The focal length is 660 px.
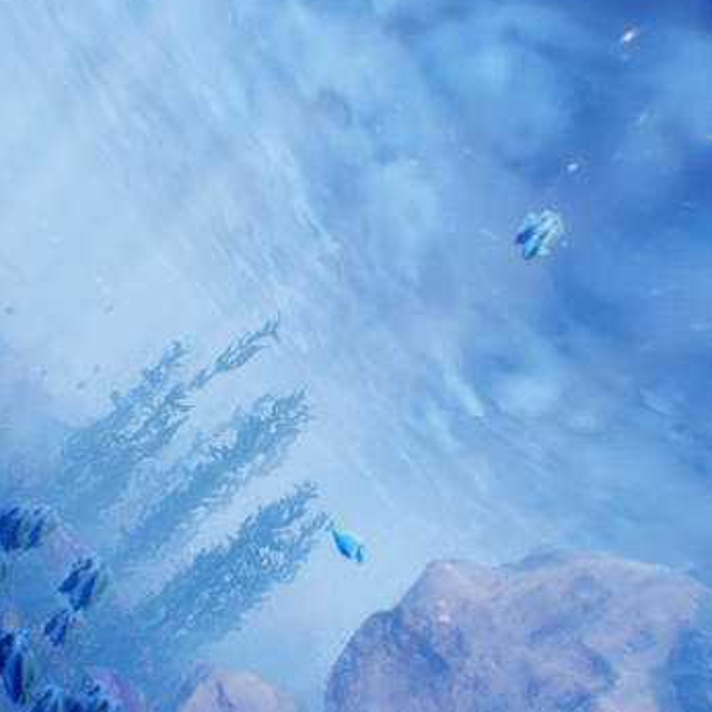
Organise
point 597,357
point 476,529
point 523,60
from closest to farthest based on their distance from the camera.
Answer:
point 523,60
point 597,357
point 476,529

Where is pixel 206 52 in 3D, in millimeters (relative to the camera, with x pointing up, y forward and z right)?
(8764, 19267, -4439)

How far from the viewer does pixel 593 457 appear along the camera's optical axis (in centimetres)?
1839

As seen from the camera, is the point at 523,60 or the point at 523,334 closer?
the point at 523,60

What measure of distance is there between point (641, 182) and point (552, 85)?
198cm

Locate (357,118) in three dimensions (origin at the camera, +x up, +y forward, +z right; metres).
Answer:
(5.39, 15.61, -0.09)

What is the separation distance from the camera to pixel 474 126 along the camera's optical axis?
1278 cm

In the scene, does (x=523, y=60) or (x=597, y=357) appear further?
(x=597, y=357)

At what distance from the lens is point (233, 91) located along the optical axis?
19.7m

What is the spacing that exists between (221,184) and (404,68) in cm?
1528

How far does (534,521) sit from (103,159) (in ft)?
115

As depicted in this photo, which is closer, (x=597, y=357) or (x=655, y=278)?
(x=655, y=278)

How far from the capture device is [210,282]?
143 ft

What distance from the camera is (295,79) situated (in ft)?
54.1

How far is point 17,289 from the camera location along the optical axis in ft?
132

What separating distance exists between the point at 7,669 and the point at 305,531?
44.5 ft

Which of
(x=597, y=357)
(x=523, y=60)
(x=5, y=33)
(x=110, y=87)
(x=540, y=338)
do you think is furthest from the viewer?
(x=5, y=33)

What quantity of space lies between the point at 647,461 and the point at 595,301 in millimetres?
4974

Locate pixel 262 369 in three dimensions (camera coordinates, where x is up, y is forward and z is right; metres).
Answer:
(-1.16, 52.22, -7.73)

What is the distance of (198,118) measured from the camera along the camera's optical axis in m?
23.6

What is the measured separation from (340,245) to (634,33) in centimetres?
1307

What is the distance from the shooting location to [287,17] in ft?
48.9

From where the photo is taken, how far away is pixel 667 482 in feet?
53.7
